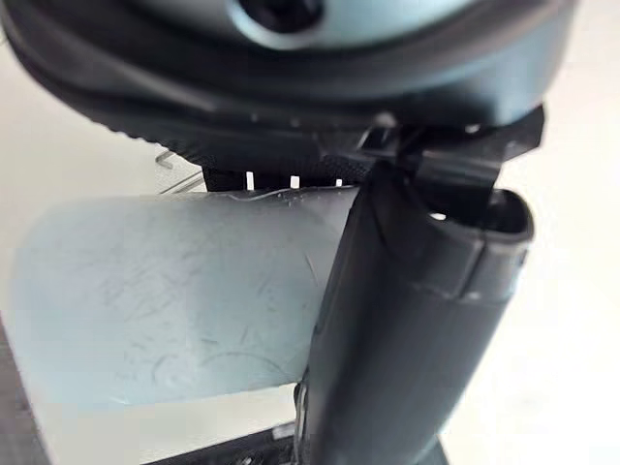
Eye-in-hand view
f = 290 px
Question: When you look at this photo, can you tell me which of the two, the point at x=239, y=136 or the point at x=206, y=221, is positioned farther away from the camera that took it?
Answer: point at x=206, y=221

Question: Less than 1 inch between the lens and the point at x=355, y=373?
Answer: Nope

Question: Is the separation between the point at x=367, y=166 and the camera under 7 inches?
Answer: Yep

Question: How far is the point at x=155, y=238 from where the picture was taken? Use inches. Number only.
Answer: 3.4

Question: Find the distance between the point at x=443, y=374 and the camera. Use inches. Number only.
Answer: 2.4

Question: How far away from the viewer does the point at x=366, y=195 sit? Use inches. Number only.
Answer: 2.6

